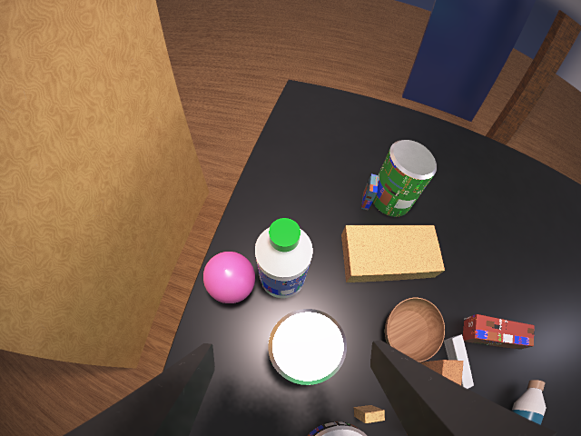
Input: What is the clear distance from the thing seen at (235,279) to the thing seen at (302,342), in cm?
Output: 5.7
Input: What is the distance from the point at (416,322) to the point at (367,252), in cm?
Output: 12.4
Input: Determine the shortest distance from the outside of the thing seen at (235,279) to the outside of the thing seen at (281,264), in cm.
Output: 0.5
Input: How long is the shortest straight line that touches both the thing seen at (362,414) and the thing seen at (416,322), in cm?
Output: 6.9
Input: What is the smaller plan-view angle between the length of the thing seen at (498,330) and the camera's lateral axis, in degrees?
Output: 17
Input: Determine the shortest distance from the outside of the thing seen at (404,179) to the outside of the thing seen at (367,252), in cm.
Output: 3.0
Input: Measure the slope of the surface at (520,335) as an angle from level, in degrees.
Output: 0
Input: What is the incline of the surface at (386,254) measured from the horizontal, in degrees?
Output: 0
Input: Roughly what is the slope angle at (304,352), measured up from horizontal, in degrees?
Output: 0
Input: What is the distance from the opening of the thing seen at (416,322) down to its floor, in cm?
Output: 2.6
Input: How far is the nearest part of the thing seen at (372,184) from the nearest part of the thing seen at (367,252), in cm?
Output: 4.4
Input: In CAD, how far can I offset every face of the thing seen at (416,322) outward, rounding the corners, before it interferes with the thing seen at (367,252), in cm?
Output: 3.5
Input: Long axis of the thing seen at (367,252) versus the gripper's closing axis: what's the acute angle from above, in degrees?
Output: 0
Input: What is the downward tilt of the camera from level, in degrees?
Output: 60
